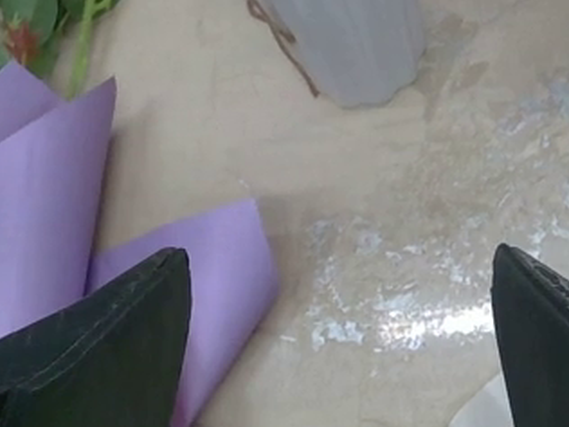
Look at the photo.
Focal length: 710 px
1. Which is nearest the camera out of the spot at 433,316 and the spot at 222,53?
spot at 433,316
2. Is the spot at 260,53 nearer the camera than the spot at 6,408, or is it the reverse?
spot at 6,408
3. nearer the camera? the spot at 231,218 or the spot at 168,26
spot at 231,218
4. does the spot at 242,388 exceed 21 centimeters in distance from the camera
Yes.
